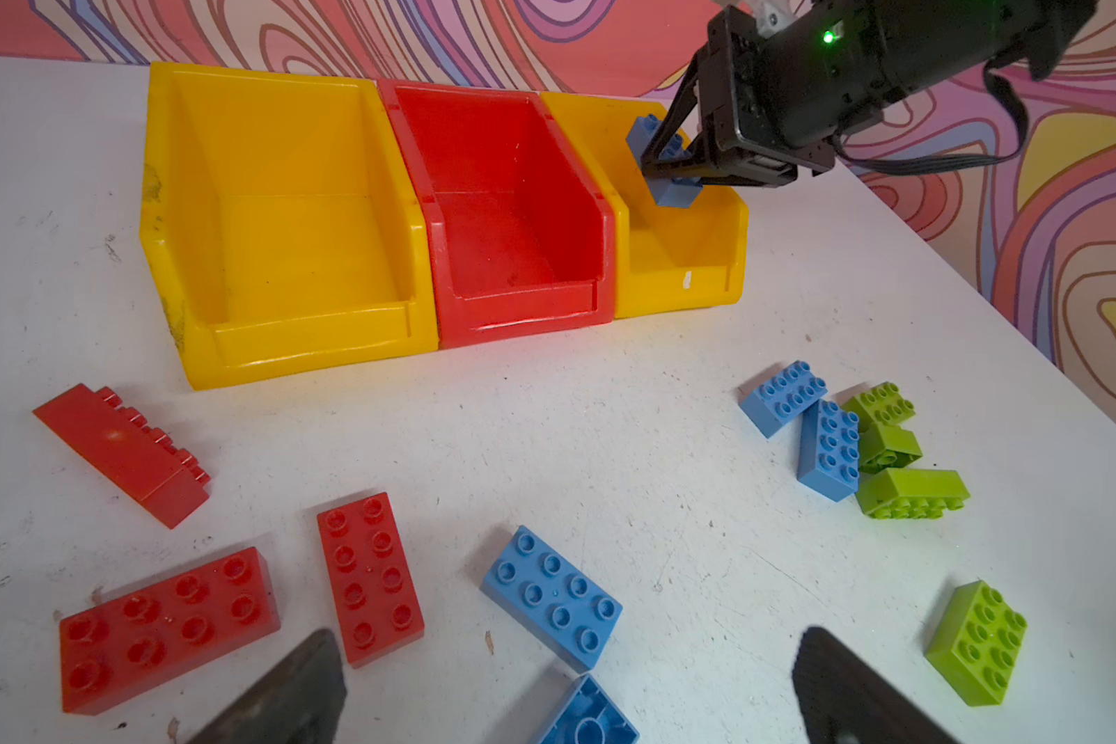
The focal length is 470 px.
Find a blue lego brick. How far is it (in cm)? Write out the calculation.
Position in the image: (533, 583)
Edges: (499, 557), (606, 643)
Size in the image = √((606 - 499)² + (643 - 557)²) = 137 px
Physical size ≈ 6.2 cm
Depth = focal length · physical size / size in the image = 470 · 6.2 / 137 = 21.3 cm
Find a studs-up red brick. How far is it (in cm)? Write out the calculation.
Position in the image: (380, 618)
Edges: (346, 504), (389, 652)
Size in the image = √((389 - 346)² + (652 - 504)²) = 154 px
Physical size ≈ 6.5 cm
Depth = focal length · physical size / size in the image = 470 · 6.5 / 154 = 19.8 cm
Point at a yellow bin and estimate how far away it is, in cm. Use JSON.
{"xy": [283, 223], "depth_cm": 32.5}
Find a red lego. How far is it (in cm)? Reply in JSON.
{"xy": [129, 449], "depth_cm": 19.9}
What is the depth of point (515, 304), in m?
0.290
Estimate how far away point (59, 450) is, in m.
0.220
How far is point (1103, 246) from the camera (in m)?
0.507
